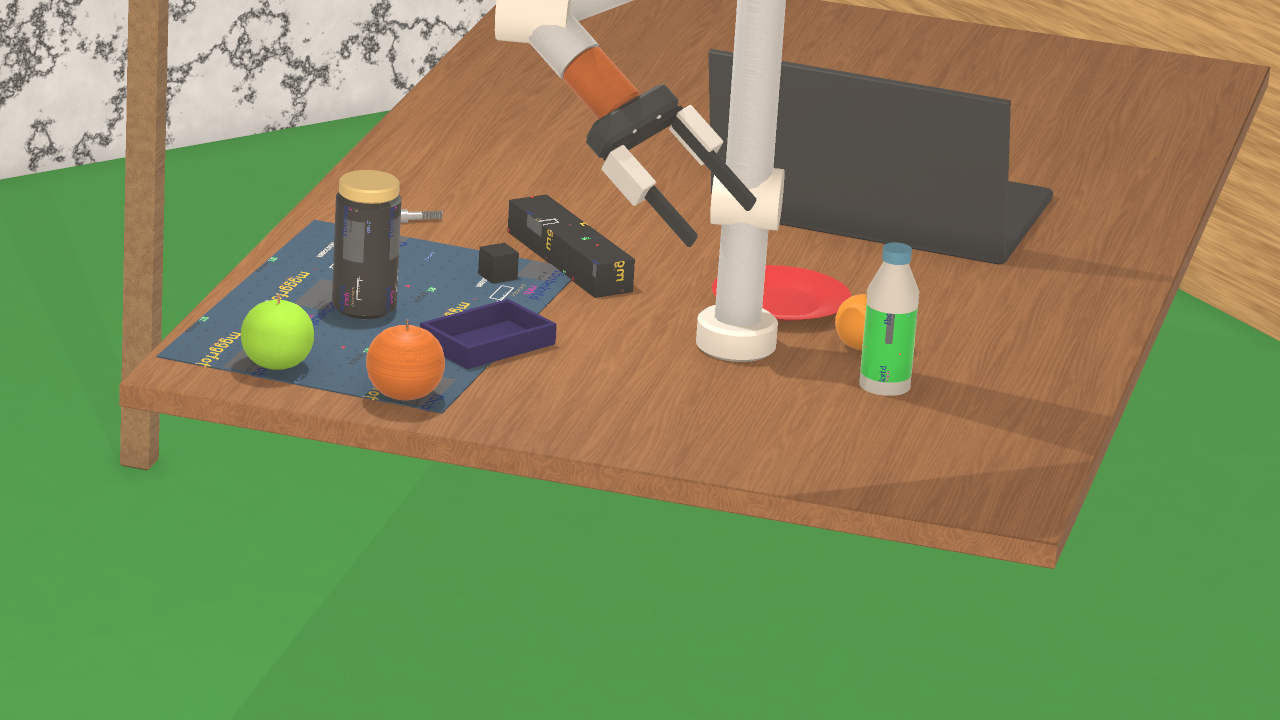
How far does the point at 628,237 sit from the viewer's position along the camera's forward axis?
4998 millimetres

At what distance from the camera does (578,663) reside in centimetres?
601.4

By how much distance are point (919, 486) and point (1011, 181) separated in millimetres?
856

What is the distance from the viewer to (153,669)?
592.1cm

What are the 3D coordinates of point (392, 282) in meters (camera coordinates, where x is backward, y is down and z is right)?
(-4.726, -0.083, -0.264)

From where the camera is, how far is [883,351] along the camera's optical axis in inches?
181.75

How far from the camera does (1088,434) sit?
457.7cm

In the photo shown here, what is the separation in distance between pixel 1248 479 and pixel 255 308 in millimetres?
2516

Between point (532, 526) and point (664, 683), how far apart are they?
19.77 inches

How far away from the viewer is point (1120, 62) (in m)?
5.655

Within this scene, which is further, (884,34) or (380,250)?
(884,34)

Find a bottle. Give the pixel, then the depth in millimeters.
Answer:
(890, 325), 4604 millimeters

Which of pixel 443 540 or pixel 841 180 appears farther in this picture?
pixel 443 540

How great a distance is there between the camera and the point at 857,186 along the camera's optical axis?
16.380 feet

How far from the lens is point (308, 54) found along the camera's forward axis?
7.793 m

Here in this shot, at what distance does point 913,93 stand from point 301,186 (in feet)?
9.264

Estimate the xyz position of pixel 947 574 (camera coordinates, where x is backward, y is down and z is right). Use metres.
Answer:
(-6.340, 0.307, 0.440)

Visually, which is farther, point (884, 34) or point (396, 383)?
point (884, 34)

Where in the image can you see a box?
(571,246)
